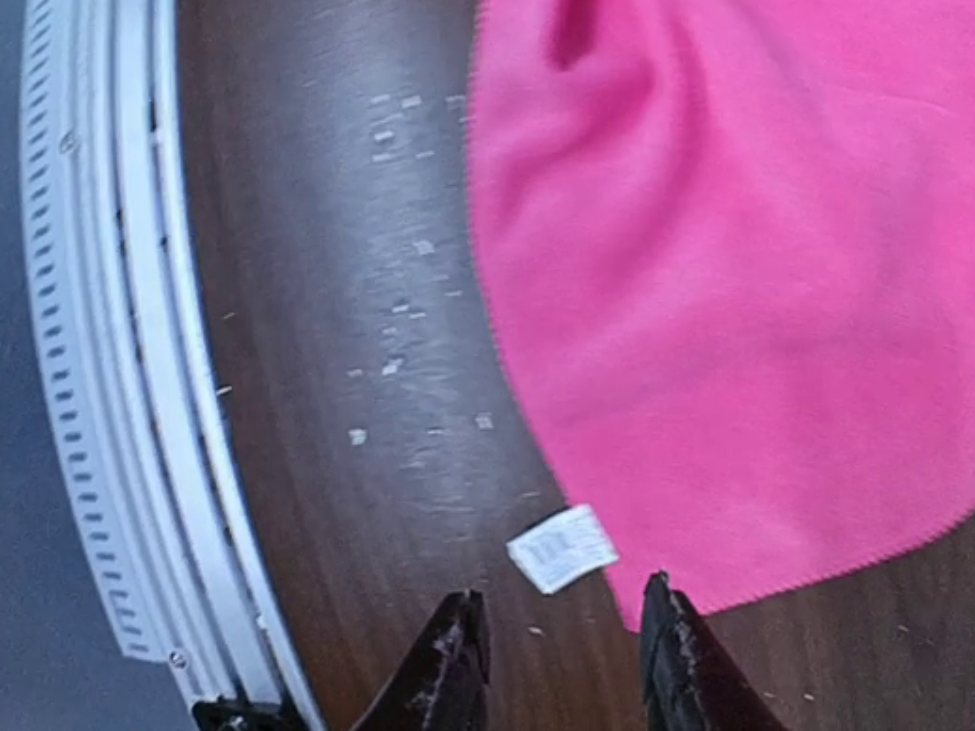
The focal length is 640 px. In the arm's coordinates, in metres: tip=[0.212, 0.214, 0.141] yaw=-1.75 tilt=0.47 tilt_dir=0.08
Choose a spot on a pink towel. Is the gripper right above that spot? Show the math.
Pink towel: at (808, 187)
Where the gripper would land: (614, 447)
Gap right in the image ≈ 0.070 m
Gap up in the image ≈ 0.091 m
Image right, in the arm's axes = (cos(yaw), sin(yaw)) = (cos(-1.75), sin(-1.75)) = (-0.178, -0.984)
Image up, in the arm's axes = (-sin(yaw), cos(yaw)) = (0.984, -0.178)
Move = gap right × image right + gap up × image up = 0.070 × (-0.178, -0.984) + 0.091 × (0.984, -0.178) = (0.077, -0.085) m
Target = tip + move = (0.212, 0.214) + (0.077, -0.085) = (0.289, 0.129) m
Distance to move = √(0.077² + (-0.085)²) = 0.115 m
Lined up (within 0.02 m)? 0.115 ≥ 0.02, so no
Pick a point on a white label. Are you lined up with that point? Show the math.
White label: at (567, 547)
Where the gripper would land: (614, 447)
Gap right in the image ≈ -0.017 m
Gap up in the image ≈ -0.039 m
Image right, in the arm's axes = (cos(yaw), sin(yaw)) = (cos(-1.75), sin(-1.75)) = (-0.178, -0.984)
Image up, in the arm's axes = (-sin(yaw), cos(yaw)) = (0.984, -0.178)
Move = gap right × image right + gap up × image up = -0.017 × (-0.178, -0.984) + (-0.039) × (0.984, -0.178) = (-0.035, 0.024) m
Target = tip + move = (0.212, 0.214) + (-0.035, 0.024) = (0.177, 0.238) m
Distance to move = √((-0.035)² + 0.024²) = 0.042 m
Lined up (within 0.02 m)? 0.042 ≥ 0.02, so no
